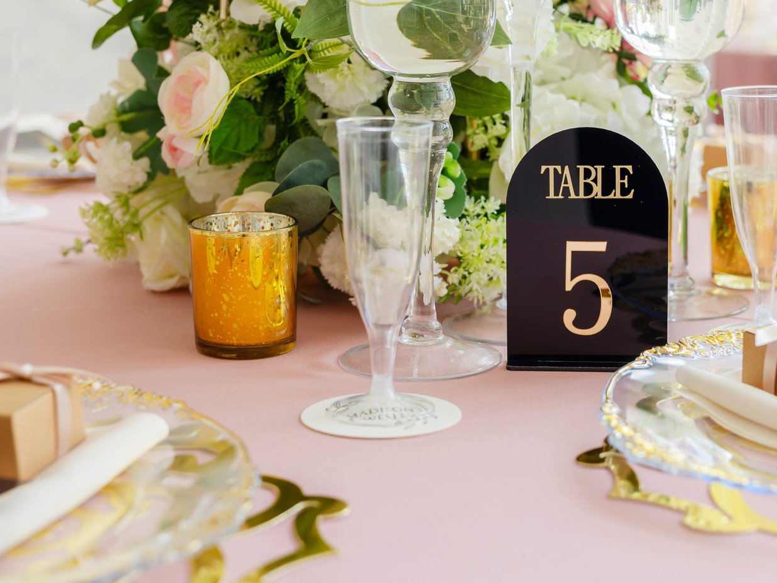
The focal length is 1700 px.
Query: How wide should I open the fingers to get around the amber mercury votive holder at [244, 284]? Give it in centimetres. Return JSON.
Result: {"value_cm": 6.1}
Query: what length is the white paper coaster at [377, 418]
Give it in centimetres. Return JSON.
Result: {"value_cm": 8.3}
Query: What's the depth of the white paper coaster at [377, 418] in this frame? Give it in centimetres. Return JSON.
Result: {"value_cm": 89.0}
Query: What's the distance from my viewpoint to the amber mercury votive holder at [244, 284]? Give it in centimetres. Return JSON.
Result: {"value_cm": 98.7}
